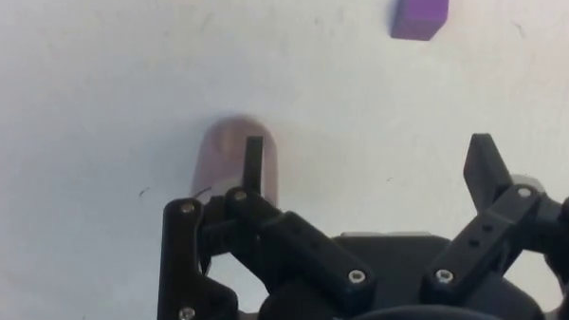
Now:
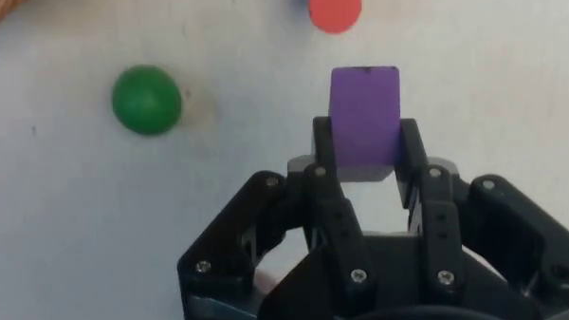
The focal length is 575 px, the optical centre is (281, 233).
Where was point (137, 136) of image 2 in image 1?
out of view
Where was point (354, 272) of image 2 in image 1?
moved
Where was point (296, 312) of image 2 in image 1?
moved
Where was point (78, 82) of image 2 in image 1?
out of view
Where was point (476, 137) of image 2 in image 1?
out of view
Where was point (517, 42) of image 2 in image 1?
out of view
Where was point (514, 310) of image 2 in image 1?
on the gripper
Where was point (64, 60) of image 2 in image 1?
out of view
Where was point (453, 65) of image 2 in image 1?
out of view
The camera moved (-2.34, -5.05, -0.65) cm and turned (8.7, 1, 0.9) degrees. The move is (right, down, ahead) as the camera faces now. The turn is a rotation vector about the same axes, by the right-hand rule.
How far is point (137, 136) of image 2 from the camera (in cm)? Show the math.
In image 1: out of view, so can't triangulate
Estimated depth: about 41.8 cm
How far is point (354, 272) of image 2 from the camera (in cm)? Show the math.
In image 1: it moved, so can't triangulate
Estimated depth: about 13.6 cm
